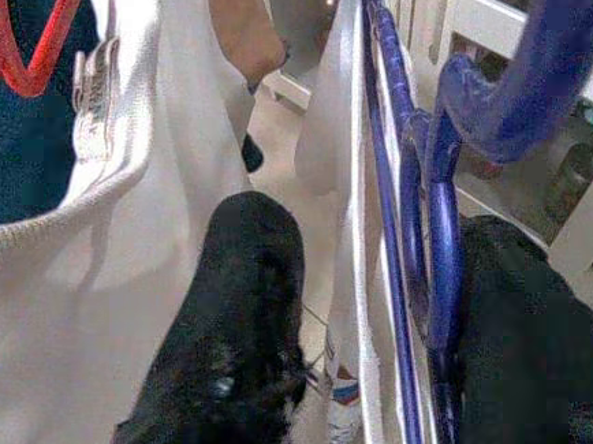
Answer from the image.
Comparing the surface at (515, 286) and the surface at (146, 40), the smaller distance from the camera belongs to the surface at (515, 286).
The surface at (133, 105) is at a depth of 7.3 in.
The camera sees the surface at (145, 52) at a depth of 7.5 in.
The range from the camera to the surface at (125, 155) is 7.1 in.
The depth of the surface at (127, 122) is 7.3 in.
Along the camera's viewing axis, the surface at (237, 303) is 2.8 in out.
